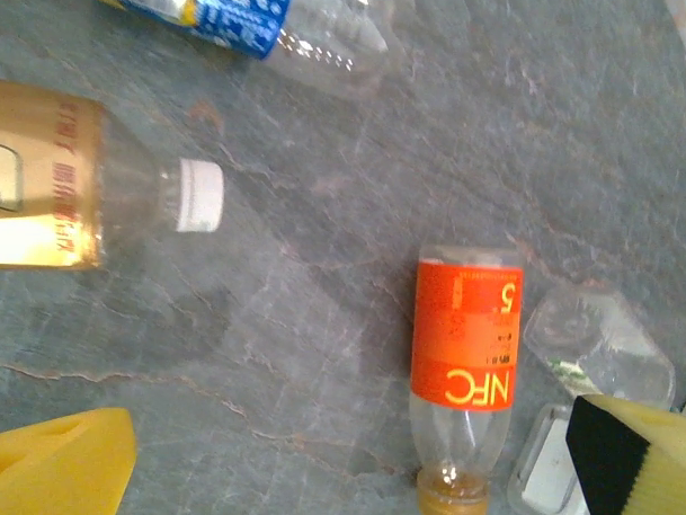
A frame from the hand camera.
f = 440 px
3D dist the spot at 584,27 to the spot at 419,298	11.4 inches
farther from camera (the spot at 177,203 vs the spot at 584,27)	The spot at 584,27
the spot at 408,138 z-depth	11.0 inches
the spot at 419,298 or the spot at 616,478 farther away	The spot at 419,298
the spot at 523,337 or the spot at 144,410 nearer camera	The spot at 144,410
